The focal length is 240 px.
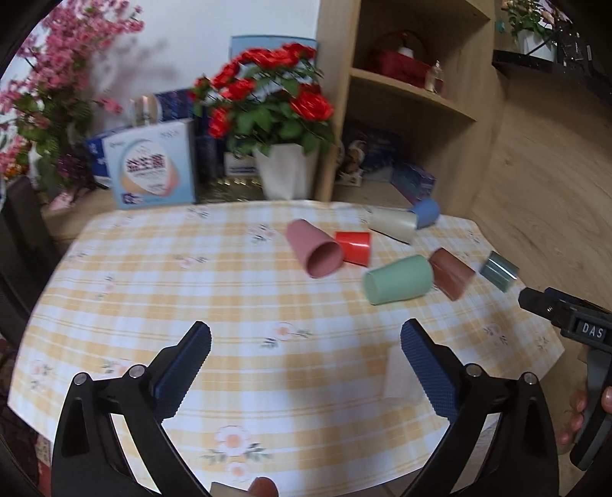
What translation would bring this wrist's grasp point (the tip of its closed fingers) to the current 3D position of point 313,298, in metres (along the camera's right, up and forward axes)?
(0.015, -0.035, 0.232)

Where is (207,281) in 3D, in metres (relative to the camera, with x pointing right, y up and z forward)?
(-0.159, -0.045, 0.363)

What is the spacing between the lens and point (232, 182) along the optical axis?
0.722 meters

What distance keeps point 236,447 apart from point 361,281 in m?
0.322

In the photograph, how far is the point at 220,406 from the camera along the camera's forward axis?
21.7cm

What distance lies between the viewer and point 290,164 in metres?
0.507

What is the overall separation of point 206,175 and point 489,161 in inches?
36.99

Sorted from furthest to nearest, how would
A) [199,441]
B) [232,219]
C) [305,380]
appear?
1. [232,219]
2. [305,380]
3. [199,441]

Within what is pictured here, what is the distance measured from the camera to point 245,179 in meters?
0.741

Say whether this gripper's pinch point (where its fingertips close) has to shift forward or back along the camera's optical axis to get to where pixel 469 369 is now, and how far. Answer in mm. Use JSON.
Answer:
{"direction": "back", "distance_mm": 66}

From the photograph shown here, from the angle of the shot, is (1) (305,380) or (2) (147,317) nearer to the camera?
(1) (305,380)

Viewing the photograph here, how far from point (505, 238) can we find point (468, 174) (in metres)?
0.231

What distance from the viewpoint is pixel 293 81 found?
13.35 inches

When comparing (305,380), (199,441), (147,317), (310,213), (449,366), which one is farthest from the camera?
(310,213)

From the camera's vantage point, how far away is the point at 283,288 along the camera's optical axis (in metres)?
0.373

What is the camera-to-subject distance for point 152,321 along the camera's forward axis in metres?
0.286

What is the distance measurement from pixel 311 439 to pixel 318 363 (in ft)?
0.332

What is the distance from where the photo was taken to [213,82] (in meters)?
0.360

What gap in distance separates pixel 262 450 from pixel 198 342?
0.635 ft

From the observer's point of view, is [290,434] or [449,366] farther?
[290,434]

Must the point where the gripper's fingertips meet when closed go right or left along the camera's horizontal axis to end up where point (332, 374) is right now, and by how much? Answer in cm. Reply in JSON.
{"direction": "right", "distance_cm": 3.5}

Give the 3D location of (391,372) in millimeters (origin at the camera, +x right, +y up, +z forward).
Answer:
(117, -160, 272)

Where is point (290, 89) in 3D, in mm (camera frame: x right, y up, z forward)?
(-24, 287, 339)

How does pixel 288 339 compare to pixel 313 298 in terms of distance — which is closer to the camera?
pixel 288 339

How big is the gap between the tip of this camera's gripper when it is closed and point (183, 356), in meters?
0.071

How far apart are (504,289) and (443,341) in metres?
0.282

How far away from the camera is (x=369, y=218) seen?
22.41 inches
